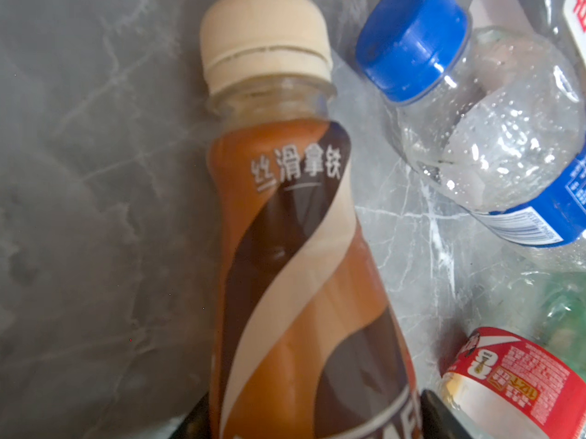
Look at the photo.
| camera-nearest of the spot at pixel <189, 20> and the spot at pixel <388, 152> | The spot at pixel <189, 20>. |
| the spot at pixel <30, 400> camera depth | 8.3 cm. |
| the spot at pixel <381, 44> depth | 9.0 cm. |
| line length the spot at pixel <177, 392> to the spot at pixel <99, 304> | 3.6 cm. |
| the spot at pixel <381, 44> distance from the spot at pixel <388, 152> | 4.8 cm. |
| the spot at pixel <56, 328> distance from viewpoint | 8.4 cm. |
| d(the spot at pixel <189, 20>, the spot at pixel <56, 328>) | 8.4 cm. |
